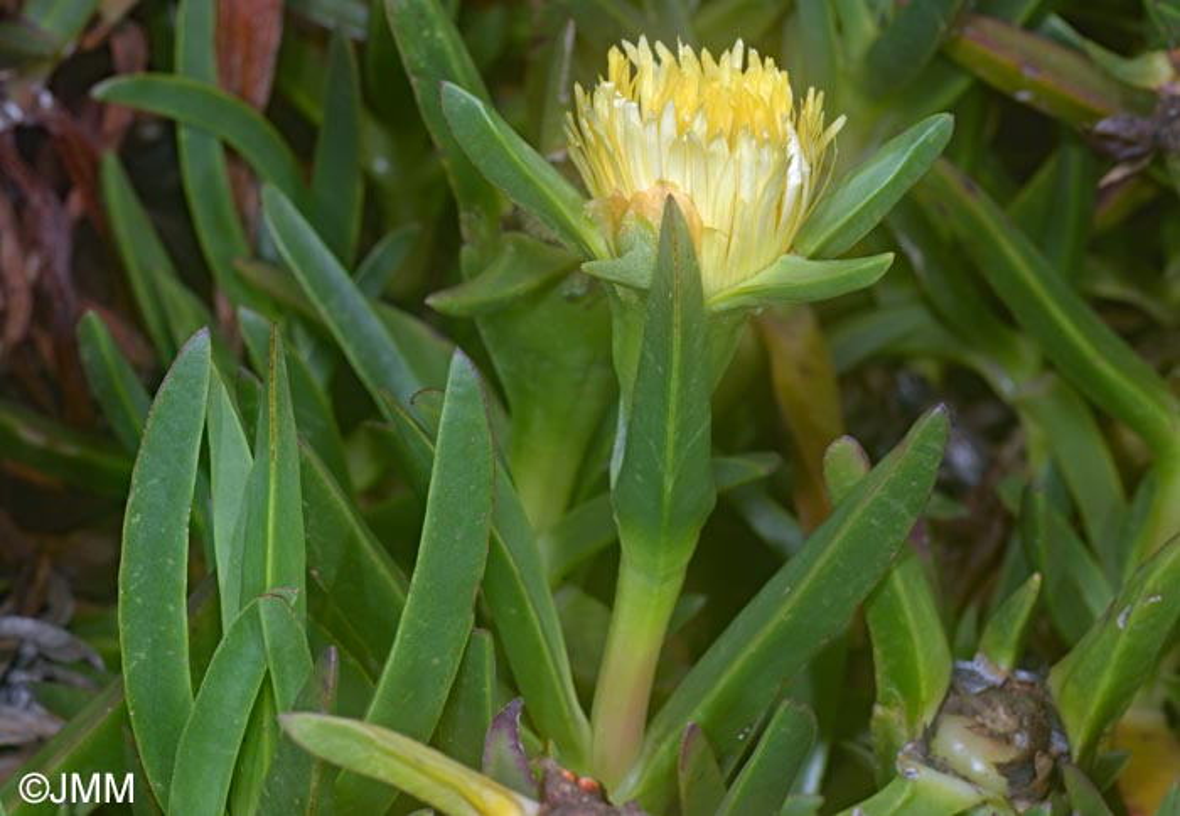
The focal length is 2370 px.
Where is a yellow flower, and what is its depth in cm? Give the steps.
Pixel: (702, 152)
Endpoints: (577, 98), (813, 199)
Size in pixels = √((813 − 577)² + (199 − 98)²) = 257 px
Real size ≈ 4.2 cm
Distance from the camera = focal length × real size ÷ size in pixels = 2370 × 4.2 ÷ 257 = 38.7 cm
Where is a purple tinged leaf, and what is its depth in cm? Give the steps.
Pixel: (508, 751)
Endpoints: (503, 708), (516, 791)
Size in pixels = √((516 − 503)² + (791 − 708)²) = 84 px
Real size ≈ 1.4 cm
Distance from the camera = focal length × real size ÷ size in pixels = 2370 × 1.4 ÷ 84 = 39.5 cm
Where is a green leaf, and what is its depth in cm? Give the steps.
Pixel: (162, 565)
Endpoints: (155, 794), (199, 332)
Size in pixels = √((199 − 155)² + (794 − 332)²) = 464 px
Real size ≈ 7.8 cm
Distance from the camera = focal length × real size ÷ size in pixels = 2370 × 7.8 ÷ 464 = 39.8 cm
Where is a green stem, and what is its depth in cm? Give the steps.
Pixel: (631, 666)
Endpoints: (607, 788), (648, 570)
Size in pixels = √((648 − 607)² + (788 − 570)²) = 222 px
Real size ≈ 4.0 cm
Distance from the camera = focal length × real size ÷ size in pixels = 2370 × 4.0 ÷ 222 = 42.7 cm
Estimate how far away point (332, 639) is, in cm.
43.3
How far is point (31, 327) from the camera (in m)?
0.574
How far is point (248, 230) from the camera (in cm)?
57.5
